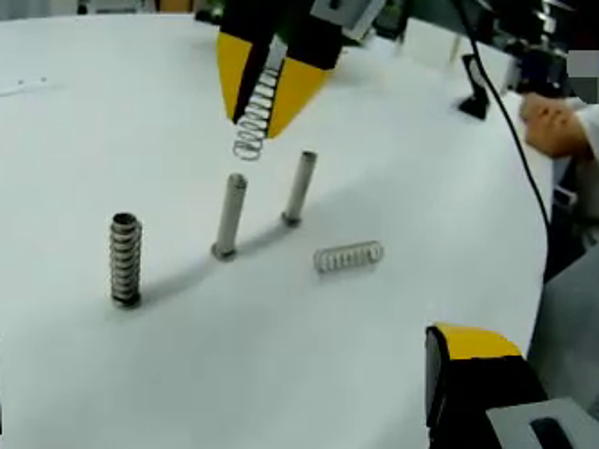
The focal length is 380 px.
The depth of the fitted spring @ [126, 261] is 174 millimeters.
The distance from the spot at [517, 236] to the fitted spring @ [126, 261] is 392 millimeters.
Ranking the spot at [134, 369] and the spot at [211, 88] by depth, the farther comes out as the spot at [211, 88].
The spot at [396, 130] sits 561 millimeters from the camera.
